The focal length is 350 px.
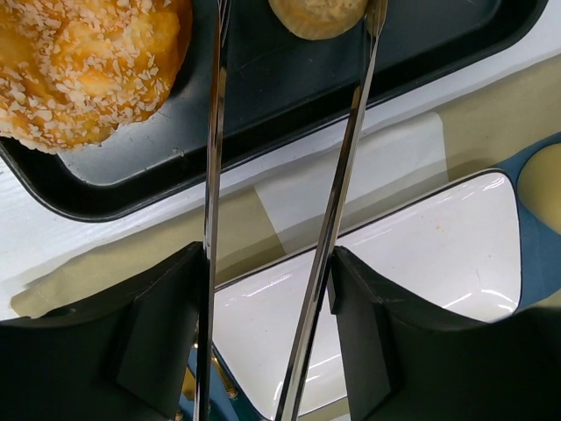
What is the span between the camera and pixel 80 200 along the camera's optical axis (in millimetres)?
214

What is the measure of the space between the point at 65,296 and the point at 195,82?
6.60 inches

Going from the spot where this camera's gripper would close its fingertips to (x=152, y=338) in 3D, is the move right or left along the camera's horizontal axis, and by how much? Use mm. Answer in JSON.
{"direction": "left", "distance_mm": 28}

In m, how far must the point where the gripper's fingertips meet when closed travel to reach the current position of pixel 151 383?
0.071

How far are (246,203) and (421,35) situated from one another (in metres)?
0.160

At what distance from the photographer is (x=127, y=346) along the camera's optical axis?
0.077 m

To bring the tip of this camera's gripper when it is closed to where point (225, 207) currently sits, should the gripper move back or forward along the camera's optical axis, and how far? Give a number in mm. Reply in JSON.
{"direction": "forward", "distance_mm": 85}

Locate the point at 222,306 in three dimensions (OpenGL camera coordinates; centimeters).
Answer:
(-4.1, -6.6, -24.4)

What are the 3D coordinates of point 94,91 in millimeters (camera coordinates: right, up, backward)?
(-74, 48, -135)

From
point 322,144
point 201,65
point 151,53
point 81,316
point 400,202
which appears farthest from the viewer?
point 400,202

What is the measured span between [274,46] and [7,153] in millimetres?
163

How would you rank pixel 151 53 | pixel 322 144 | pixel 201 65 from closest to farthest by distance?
pixel 151 53, pixel 201 65, pixel 322 144

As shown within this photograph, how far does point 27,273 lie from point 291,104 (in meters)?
0.214

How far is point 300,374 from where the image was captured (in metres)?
0.127

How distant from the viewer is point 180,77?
0.208m

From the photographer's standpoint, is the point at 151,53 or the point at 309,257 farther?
the point at 309,257

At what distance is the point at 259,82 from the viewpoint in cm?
21.7

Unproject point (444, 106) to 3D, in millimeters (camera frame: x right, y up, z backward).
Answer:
(116, 76, -242)

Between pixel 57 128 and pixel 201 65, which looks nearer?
pixel 57 128

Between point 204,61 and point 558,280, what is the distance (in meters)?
0.372

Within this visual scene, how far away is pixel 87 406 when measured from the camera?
67 millimetres

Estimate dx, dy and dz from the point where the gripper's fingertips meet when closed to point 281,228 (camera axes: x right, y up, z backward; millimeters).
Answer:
(7, 6, -99)

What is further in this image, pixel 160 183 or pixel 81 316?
pixel 160 183

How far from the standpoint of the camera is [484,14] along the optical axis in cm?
22.7

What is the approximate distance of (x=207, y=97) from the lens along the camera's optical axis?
0.215m

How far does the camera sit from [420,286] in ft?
0.940

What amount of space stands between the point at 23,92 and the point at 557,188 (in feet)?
1.062
